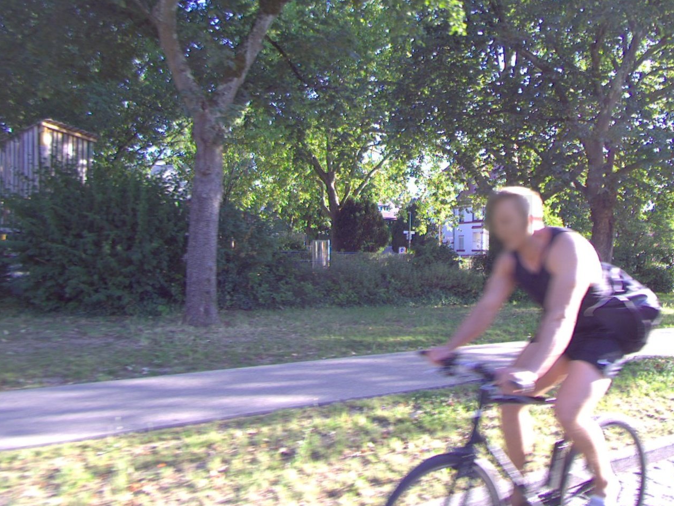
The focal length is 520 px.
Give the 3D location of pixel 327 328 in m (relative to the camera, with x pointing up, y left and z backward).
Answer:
(-1.10, 0.14, -7.99)

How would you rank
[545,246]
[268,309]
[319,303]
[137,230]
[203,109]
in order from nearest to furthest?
[545,246] < [203,109] < [137,230] < [268,309] < [319,303]

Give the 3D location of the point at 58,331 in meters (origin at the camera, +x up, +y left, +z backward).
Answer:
(-0.99, 3.65, -7.08)

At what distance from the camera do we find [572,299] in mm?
2658

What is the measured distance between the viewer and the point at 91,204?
341 inches

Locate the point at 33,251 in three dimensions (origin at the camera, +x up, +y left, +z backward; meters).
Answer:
(0.02, 4.97, -8.81)

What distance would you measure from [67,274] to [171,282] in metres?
1.61

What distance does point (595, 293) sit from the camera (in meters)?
2.26

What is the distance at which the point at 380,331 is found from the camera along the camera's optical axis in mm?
8000

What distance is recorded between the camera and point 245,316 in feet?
28.1

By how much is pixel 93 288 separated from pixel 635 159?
37.6ft

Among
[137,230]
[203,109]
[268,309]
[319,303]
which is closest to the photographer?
[203,109]

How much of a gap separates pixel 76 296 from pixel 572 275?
27.6ft

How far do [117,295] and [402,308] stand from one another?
4.94 m

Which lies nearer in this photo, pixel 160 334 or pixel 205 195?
pixel 160 334

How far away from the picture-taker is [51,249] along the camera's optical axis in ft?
28.2

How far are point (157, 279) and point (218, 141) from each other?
263 centimetres

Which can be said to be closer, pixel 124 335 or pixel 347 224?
pixel 124 335

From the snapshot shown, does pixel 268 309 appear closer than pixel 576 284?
No

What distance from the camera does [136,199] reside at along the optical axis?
8911mm

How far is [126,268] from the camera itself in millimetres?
8872

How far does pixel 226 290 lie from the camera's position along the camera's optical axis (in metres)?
9.82

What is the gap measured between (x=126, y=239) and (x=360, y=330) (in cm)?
418
